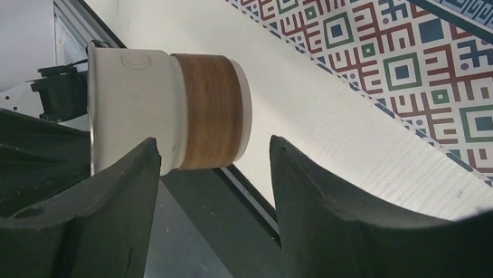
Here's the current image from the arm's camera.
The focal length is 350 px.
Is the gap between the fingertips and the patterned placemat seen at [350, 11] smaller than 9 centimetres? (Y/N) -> N
